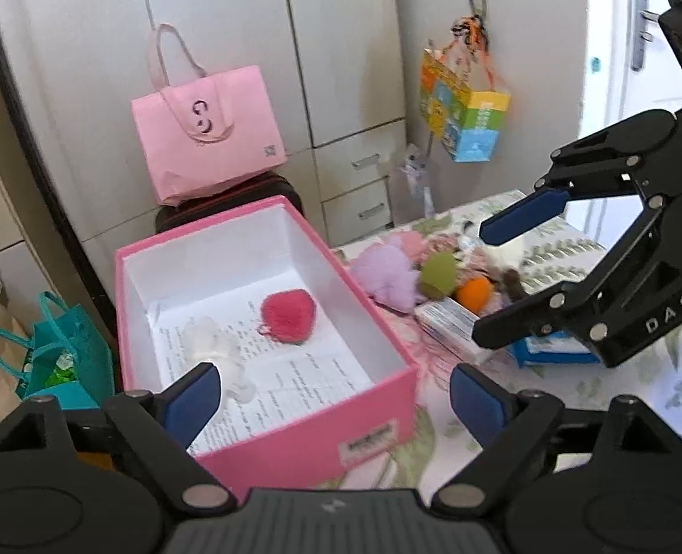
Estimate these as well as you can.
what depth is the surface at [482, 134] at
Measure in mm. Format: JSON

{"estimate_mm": 956}

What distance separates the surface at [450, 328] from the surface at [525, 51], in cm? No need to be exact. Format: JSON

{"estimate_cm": 73}

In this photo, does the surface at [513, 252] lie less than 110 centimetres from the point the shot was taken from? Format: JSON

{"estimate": true}

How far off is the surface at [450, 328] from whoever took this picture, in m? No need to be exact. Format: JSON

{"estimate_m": 0.43}

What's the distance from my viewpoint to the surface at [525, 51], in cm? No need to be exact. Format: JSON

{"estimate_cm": 81}

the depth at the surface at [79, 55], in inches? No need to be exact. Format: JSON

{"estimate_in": 30}

